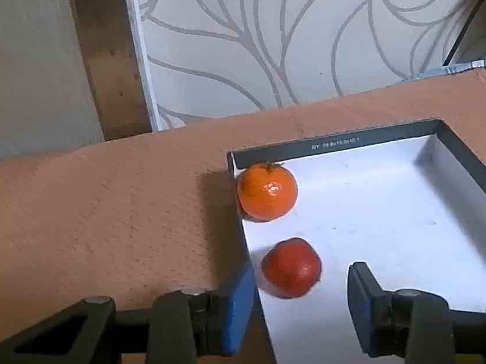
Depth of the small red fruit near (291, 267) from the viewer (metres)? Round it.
0.24 metres
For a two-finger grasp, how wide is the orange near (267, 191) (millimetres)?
43 millimetres
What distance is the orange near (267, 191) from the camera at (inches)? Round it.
12 inches
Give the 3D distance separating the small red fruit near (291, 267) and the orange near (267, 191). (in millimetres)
65 millimetres
